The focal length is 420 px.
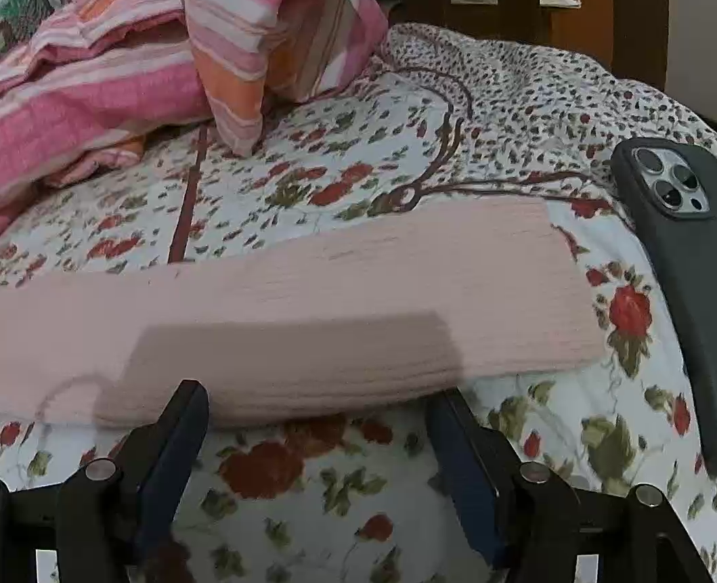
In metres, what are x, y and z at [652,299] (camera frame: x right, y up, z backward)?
(0.105, -0.003, -0.122)

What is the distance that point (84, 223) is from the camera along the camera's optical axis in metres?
0.276

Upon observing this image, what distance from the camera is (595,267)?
133 mm

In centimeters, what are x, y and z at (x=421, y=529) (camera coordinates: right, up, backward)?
(1.7, -6.0, -9.3)

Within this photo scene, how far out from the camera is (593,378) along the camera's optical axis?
10.8 cm

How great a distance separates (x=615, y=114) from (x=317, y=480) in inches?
8.78

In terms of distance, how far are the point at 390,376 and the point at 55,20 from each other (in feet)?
1.520

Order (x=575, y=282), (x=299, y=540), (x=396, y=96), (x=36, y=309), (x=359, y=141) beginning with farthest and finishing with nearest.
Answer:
(x=396, y=96), (x=359, y=141), (x=36, y=309), (x=575, y=282), (x=299, y=540)

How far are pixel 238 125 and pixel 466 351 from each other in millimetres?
242

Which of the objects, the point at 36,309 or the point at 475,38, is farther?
the point at 475,38

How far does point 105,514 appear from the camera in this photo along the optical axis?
0.058 metres

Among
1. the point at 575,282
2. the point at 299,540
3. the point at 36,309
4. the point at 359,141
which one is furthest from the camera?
the point at 359,141

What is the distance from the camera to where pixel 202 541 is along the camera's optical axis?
0.304ft

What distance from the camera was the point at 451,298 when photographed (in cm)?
13.2

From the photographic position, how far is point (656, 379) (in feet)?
0.345

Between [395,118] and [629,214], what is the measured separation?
16.6cm

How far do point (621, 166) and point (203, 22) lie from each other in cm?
27.5

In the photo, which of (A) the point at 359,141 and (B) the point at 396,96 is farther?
(B) the point at 396,96

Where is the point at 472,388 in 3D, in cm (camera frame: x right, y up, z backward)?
(3.3, -2.7, -11.3)

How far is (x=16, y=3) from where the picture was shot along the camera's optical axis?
0.299m

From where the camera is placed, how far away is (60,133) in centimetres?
30.9

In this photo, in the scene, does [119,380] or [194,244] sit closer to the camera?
[119,380]

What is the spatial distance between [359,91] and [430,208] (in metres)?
0.222
